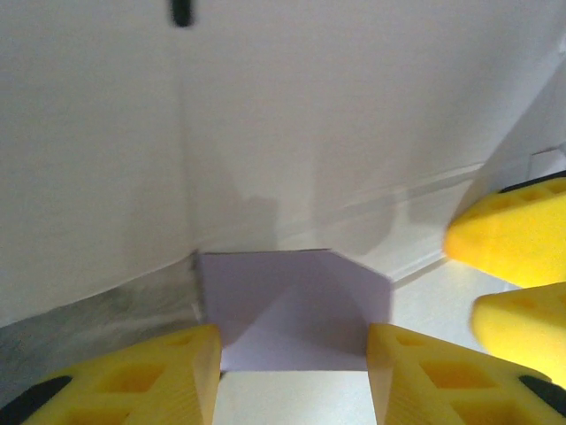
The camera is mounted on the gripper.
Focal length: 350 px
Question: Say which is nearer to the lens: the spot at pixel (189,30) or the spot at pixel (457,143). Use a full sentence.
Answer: Of the spot at pixel (189,30) and the spot at pixel (457,143), the shallower in depth is the spot at pixel (189,30).

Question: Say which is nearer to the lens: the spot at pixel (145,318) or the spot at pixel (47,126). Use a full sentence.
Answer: Of the spot at pixel (145,318) and the spot at pixel (47,126), the shallower in depth is the spot at pixel (47,126).

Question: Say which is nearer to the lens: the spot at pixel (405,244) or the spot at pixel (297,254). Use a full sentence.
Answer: Of the spot at pixel (405,244) and the spot at pixel (297,254), the shallower in depth is the spot at pixel (297,254).

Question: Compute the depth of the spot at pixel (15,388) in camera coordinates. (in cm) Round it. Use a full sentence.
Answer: As far as I can tell, the spot at pixel (15,388) is 7 centimeters from the camera.

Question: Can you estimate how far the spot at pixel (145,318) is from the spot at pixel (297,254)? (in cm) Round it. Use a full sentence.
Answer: The actual distance between the spot at pixel (297,254) and the spot at pixel (145,318) is close to 4 centimeters.

